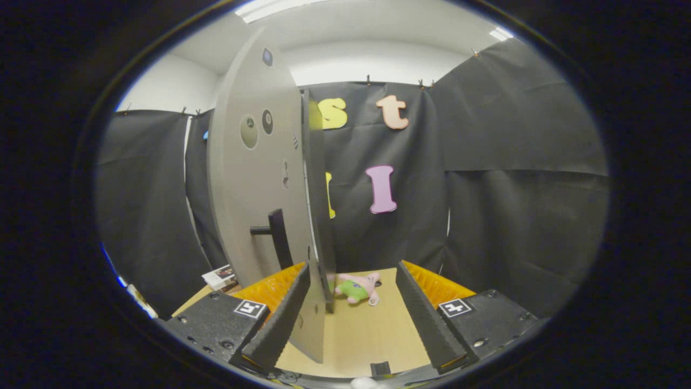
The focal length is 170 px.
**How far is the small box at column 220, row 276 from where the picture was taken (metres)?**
0.611 m

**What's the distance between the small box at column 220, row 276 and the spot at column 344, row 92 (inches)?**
58.5 in

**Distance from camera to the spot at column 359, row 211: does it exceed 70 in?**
No

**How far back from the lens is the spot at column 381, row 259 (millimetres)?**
1053 mm

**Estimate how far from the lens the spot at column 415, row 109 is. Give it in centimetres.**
95.6 cm

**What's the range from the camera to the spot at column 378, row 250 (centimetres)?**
104.7 cm

